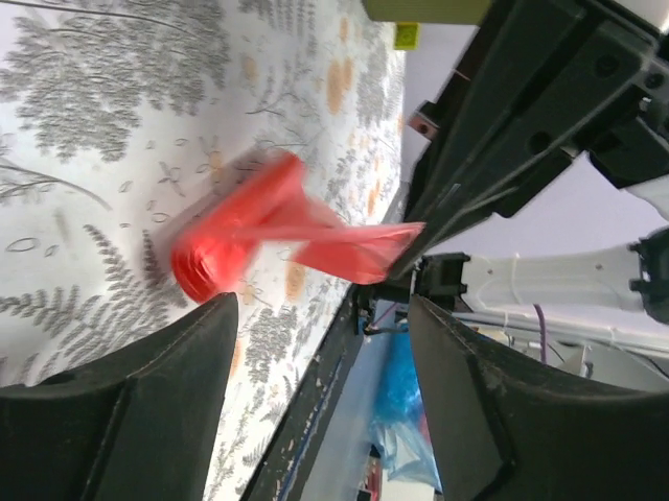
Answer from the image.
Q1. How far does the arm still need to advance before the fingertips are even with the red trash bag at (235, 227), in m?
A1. 0.045 meters

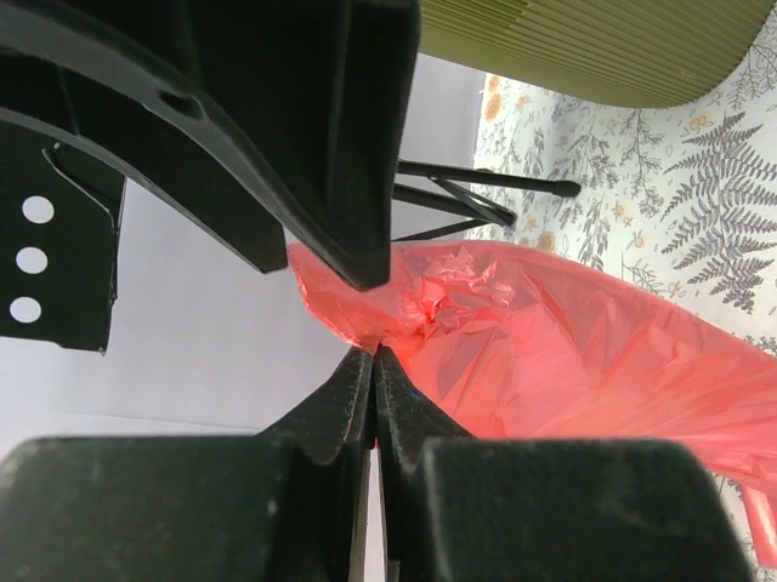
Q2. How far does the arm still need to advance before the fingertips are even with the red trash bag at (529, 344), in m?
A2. 0.028 meters

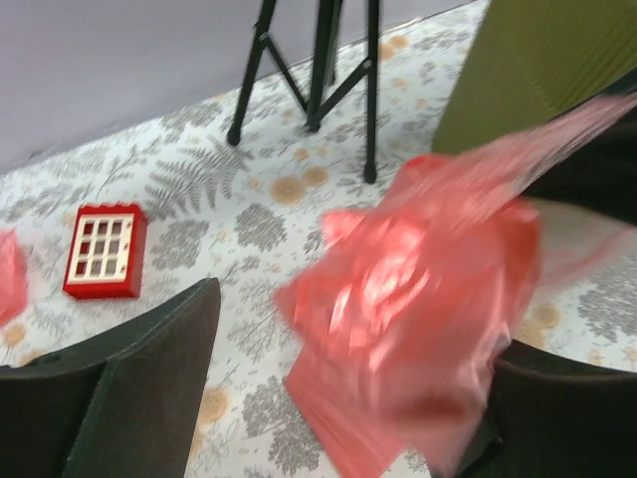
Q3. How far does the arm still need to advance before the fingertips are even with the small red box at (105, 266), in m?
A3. 0.145 meters

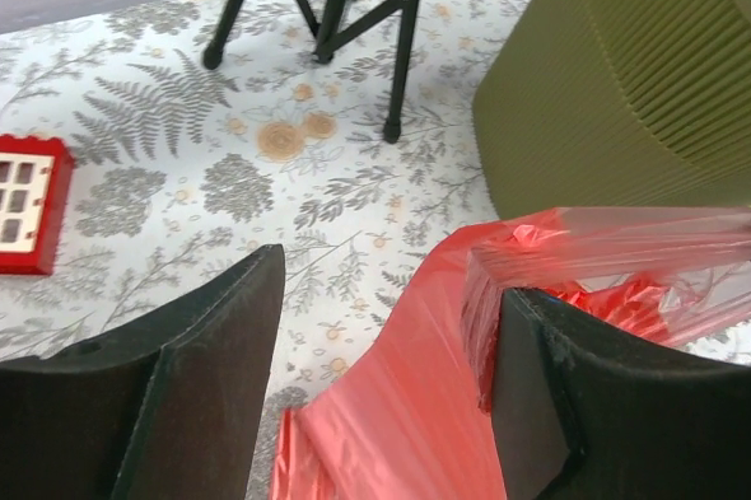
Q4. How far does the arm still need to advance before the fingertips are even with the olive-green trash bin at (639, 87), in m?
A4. 0.157 meters

